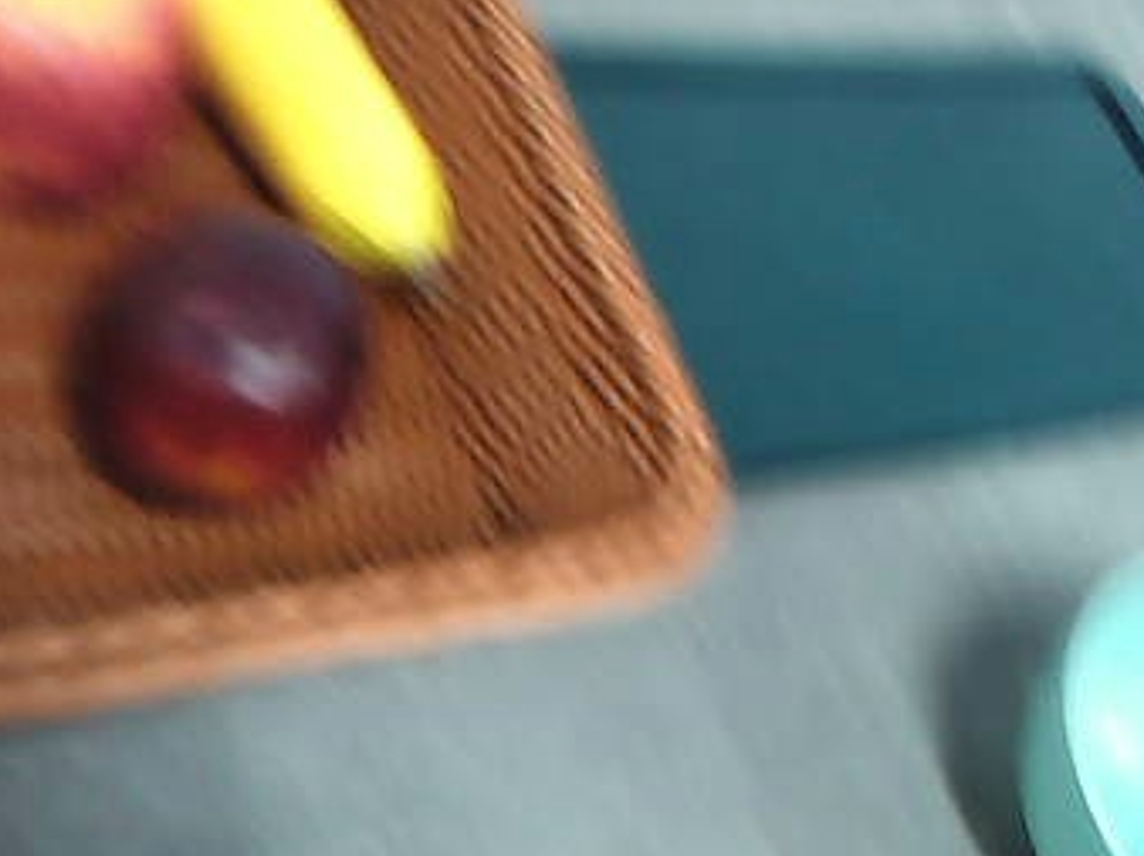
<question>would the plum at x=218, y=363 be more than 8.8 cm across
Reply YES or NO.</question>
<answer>NO.</answer>
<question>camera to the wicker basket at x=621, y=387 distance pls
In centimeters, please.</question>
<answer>35.8</answer>
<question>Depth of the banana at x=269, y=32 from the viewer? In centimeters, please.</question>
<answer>37.4</answer>
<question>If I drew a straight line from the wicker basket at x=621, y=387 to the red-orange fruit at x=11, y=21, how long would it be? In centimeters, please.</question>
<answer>14.7</answer>
